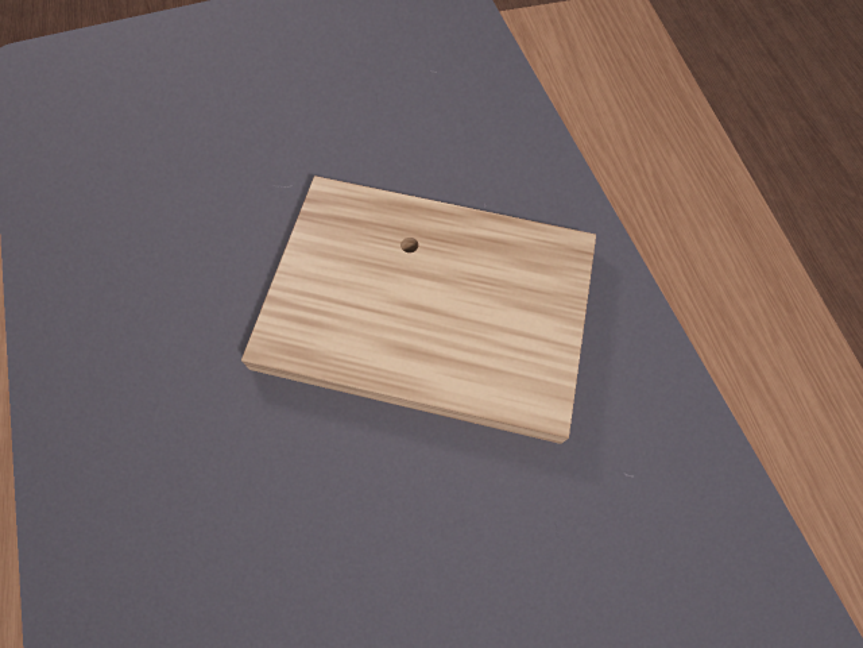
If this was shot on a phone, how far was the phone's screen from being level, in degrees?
Approx. 23 degrees.

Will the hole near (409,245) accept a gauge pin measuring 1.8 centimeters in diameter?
Nope.

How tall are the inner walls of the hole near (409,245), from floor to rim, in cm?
Approx. 1.3 centimeters.

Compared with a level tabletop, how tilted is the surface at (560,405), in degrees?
Approx. 0 degrees.

